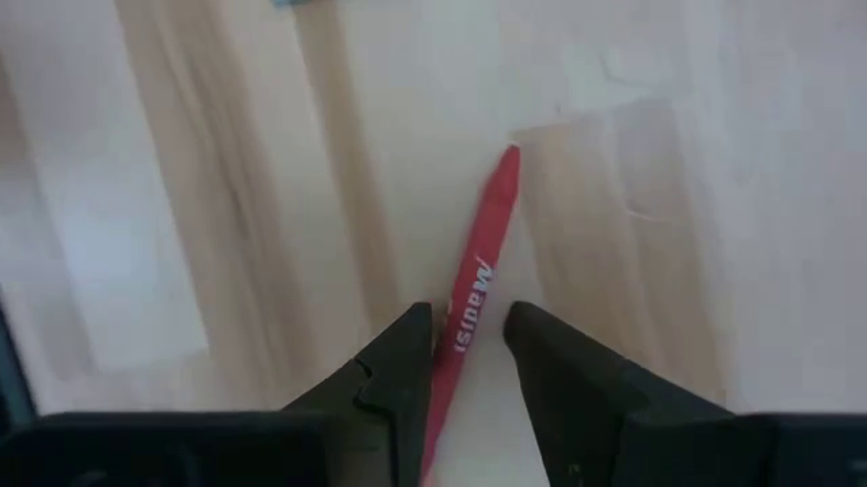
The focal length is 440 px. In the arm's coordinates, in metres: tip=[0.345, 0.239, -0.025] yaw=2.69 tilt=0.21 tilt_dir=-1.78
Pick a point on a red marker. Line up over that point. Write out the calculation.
Red marker: at (480, 259)
Going straight down, the gripper lands at: (477, 319)
Gap right in the picture ≈ 0.000 m
Gap up in the picture ≈ 0.019 m
Picture right, in the arm's axes = (cos(yaw), sin(yaw)) = (cos(2.69), sin(2.69)) = (-0.900, 0.436)
Picture up, in the arm's axes = (-sin(yaw), cos(yaw)) = (-0.436, -0.900)
Move = gap right × picture right + gap up × picture up = 0.000 × (-0.900, 0.436) + 0.019 × (-0.436, -0.900) = (-0.008, -0.017) m
New position = tip + move = (0.345, 0.239) + (-0.008, -0.017) = (0.337, 0.222) m
Distance to move = √((-0.008)² + (-0.017)²) = 0.019 m
Lined up before the move (within 0.02 m)? 0.019 < 0.02, so yes
